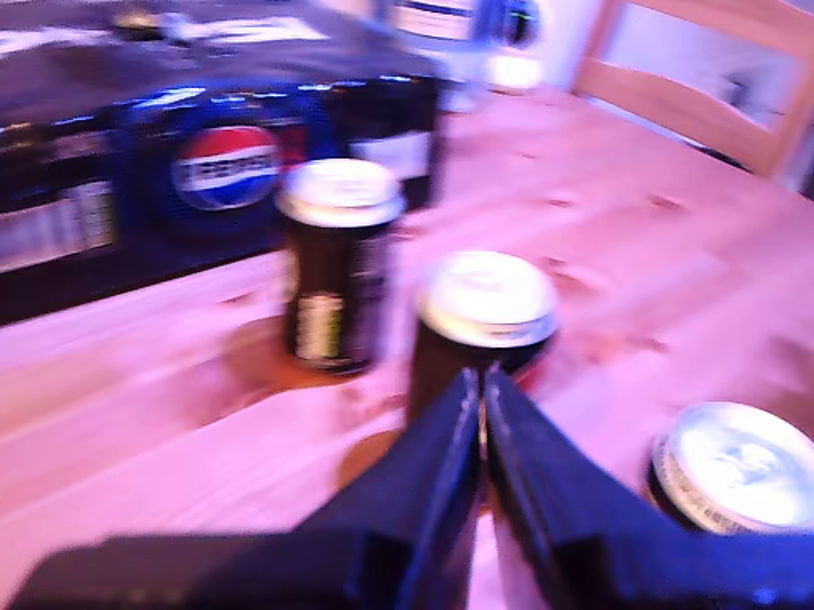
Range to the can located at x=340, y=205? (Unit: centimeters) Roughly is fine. Around 37 cm.
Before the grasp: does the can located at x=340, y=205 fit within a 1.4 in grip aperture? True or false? False.
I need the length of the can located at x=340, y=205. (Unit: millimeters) Around 121 mm.
